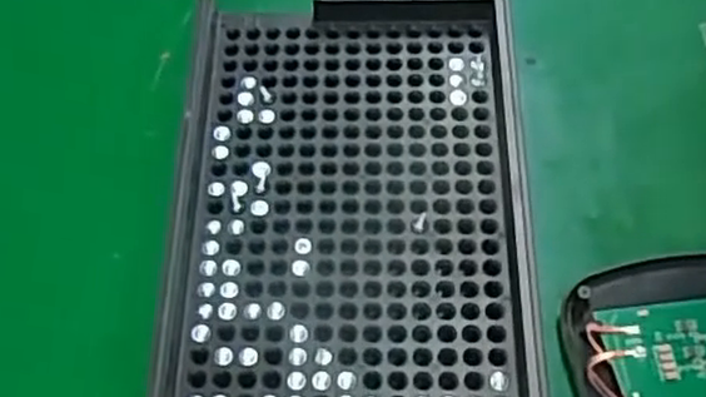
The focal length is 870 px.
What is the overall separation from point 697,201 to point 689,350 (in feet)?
0.16

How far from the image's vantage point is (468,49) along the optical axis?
0.26 meters

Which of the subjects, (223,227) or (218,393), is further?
(223,227)

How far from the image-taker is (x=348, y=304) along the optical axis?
21.6 centimetres

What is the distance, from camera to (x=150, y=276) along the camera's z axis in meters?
0.24

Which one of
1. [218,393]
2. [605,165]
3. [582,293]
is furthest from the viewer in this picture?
[605,165]

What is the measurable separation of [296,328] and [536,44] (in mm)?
125

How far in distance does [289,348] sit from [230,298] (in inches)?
0.81

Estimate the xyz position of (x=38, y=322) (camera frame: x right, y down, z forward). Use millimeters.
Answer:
(-88, 35, 243)

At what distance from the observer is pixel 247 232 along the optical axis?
0.23 metres

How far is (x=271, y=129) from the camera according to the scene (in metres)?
0.24

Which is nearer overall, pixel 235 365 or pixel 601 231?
pixel 235 365

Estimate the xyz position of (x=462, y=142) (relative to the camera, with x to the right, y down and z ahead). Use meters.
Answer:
(0.030, -0.015, 0.240)

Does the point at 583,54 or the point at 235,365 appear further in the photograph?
the point at 583,54

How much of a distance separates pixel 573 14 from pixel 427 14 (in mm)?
54

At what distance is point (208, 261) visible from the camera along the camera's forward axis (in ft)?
0.73

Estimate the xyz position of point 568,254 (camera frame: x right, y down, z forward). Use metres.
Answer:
(0.058, 0.015, 0.236)

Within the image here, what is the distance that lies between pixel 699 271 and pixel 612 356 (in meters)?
0.04

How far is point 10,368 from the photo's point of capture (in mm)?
235

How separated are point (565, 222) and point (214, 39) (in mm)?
115

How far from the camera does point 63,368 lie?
9.16 inches

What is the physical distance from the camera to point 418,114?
24.5cm

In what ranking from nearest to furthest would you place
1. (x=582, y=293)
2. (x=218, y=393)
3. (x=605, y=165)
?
1. (x=218, y=393)
2. (x=582, y=293)
3. (x=605, y=165)
